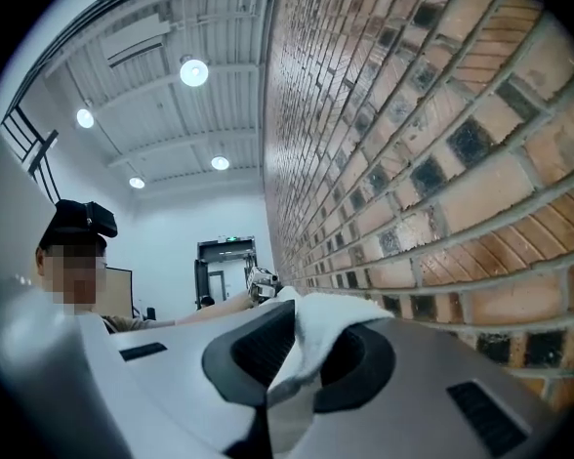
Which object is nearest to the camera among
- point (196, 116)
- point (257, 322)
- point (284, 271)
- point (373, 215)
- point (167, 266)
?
point (257, 322)

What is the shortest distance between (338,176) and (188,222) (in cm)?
583.6

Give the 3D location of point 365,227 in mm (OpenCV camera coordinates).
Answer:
(171, -5, 295)

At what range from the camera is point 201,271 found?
4.199 metres

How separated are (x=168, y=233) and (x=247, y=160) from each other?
13.215 ft

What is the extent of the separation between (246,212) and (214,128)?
3038 mm

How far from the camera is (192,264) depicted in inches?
173.99

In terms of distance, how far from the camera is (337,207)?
1.336 ft

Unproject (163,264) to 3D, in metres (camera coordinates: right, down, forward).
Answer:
(-4.256, 1.182, 4.244)

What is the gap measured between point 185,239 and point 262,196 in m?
3.182

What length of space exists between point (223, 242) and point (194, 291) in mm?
1859

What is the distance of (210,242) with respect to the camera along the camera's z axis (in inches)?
188.95

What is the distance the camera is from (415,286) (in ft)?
0.580

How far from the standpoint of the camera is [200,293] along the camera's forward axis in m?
3.797

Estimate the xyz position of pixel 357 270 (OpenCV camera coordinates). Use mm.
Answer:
(176, 102, 337)

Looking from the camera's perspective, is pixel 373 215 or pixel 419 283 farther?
pixel 373 215

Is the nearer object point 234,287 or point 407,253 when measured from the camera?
point 407,253

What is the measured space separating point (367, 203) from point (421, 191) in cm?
12.4

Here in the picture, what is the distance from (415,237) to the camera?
0.579ft

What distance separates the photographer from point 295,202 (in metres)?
0.902

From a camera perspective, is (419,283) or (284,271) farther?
(284,271)

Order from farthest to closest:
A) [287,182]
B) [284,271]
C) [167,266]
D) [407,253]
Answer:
[167,266] → [284,271] → [287,182] → [407,253]

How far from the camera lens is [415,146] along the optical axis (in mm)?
150
